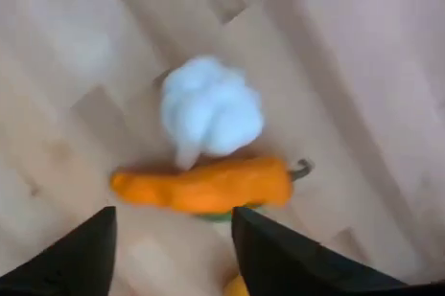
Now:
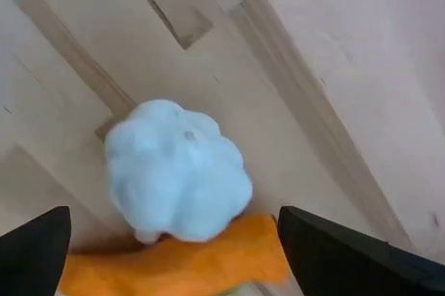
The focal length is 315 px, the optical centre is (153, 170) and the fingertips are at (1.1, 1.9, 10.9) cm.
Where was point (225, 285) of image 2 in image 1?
[239, 202]
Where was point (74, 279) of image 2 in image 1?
[131, 184]
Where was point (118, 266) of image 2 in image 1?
[162, 177]
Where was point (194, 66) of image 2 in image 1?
[231, 36]
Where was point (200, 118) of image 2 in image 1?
[231, 71]
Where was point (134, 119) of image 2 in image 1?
[186, 67]
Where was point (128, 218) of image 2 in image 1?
[172, 139]
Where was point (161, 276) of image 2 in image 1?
[193, 187]
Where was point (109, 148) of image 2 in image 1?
[166, 86]
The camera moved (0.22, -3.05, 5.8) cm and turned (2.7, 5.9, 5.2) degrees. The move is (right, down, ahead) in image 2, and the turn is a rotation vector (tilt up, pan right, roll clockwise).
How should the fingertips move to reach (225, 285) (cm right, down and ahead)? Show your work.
In image 1: (239, 202)
Lens distortion: small
Corrected for the turn = (239, 202) rotated by (-2.7, -5.9, -5.2) degrees = (209, 210)
Disparity in y = 210 - 285 = -75 px
Pixels from centre = 210 - 170 = 40 px
Depth = (focal length * move down - pixels from centre * move ahead) / disparity = (315 * (-3.05) - 40 * 5.8) / (-75) = (-960.75 - 232) / (-75) = -1192.75 / (-75) = 15.9 cm
Right of the camera = (x - centre x) * depth / focal length = (225 - 153) * 15.9 / 315 = 3.6 cm
Down from the camera = (y - centre y) * depth / focal length = (285 - 170) * 15.9 / 315 = 5.8 cm
From the fingertips = (right, down, depth) - fingertips = (3.6, 5.8, 15.9) - (1.1, 1.9, 10.9) = (2.5, 3.9, 5.0) cm
Would closing now pinch that exact spot? no
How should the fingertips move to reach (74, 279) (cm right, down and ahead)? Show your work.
In image 1: (131, 184)
Lens distortion: small
Corrected for the turn = (131, 184) rotated by (-2.7, -5.9, -5.2) degrees = (100, 203)
Disparity in y = 203 - 279 = -76 px
Pixels from centre = 203 - 170 = 33 px
Depth = (focal length * move down - pixels from centre * move ahead) / disparity = (315 * (-3.05) - 33 * 5.8) / (-76) = (-960.75 - 191.4) / (-76) = -1152.15 / (-76) = 15.2 cm
Right of the camera = (x - centre x) * depth / focal length = (74 - 153) * 15.2 / 315 = -3.8 cm
Down from the camera = (y - centre y) * depth / focal length = (279 - 170) * 15.2 / 315 = 5.3 cm
From the fingertips = (right, down, depth) - fingertips = (-3.8, 5.3, 15.2) - (1.1, 1.9, 10.9) = (-4.9, 3.4, 4.3) cm
Would closing now pinch that exact spot? no
